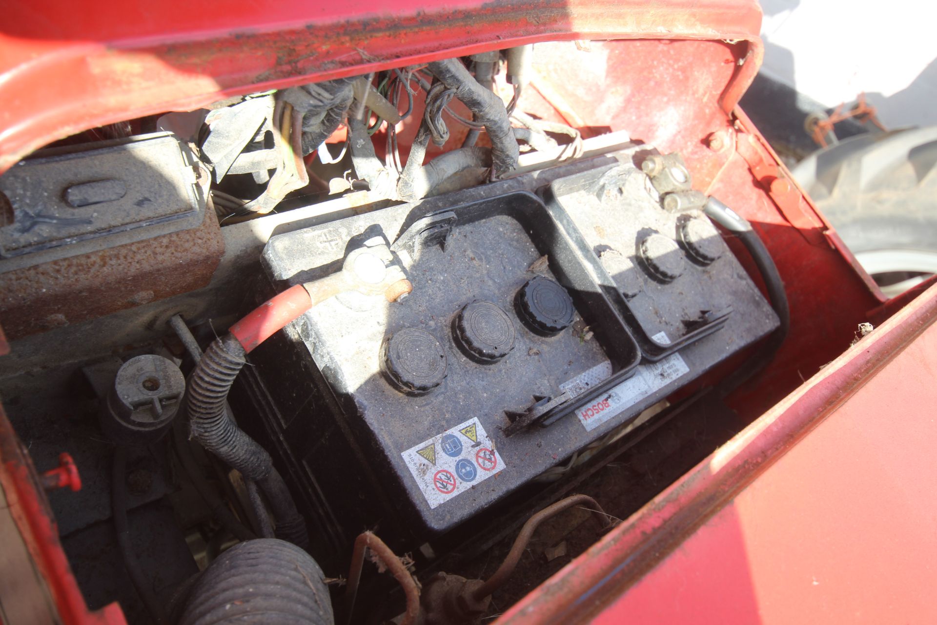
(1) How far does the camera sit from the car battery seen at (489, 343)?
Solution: 19.0 inches.
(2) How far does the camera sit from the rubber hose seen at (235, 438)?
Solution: 17.7 inches.
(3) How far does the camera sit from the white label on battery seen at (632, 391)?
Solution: 21.2 inches.
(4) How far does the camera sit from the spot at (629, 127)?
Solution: 28.2 inches.
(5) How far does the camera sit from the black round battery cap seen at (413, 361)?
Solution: 17.7 inches.
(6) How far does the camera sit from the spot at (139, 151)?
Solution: 15.3 inches.
